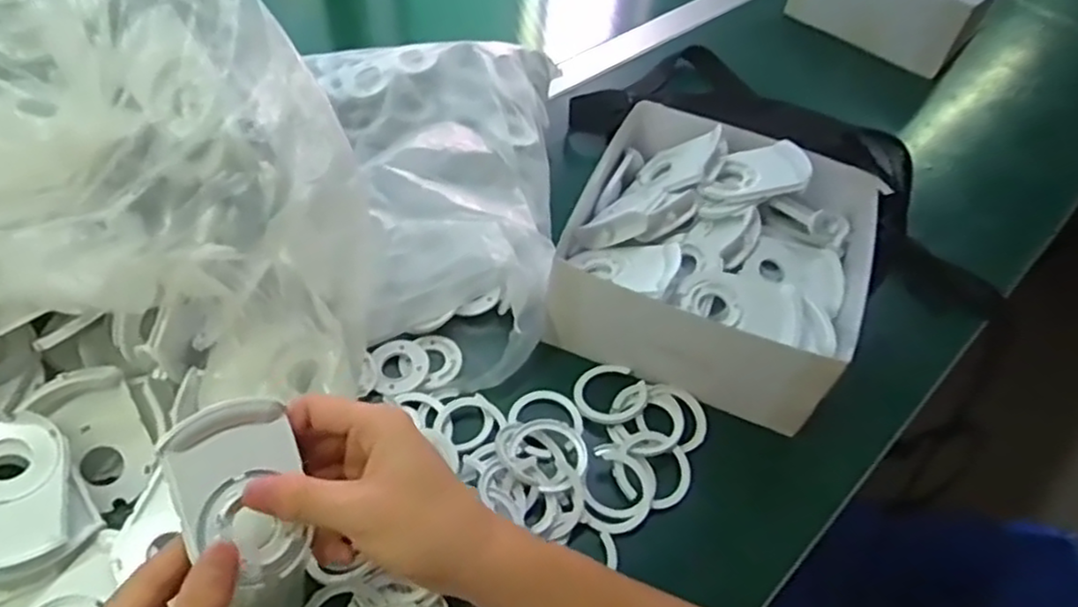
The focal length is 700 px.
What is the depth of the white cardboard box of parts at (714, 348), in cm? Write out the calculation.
Endpoints: (573, 209), (863, 318)
Real size ~ 23.6 cm
Size in pixels = sqrt((863 - 573)**2 + (318 - 209)**2) = 310 px
Distance = focal length * real size / size in pixels = 700 * 23.6 / 310 = 53.3 cm
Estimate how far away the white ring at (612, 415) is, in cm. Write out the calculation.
Endpoints: (573, 394), (647, 394)
Real size ~ 5.3 cm
Size in pixels = 647 - 573 = 74 px
Distance = focal length * real size / size in pixels = 700 * 5.3 / 74 = 50.1 cm
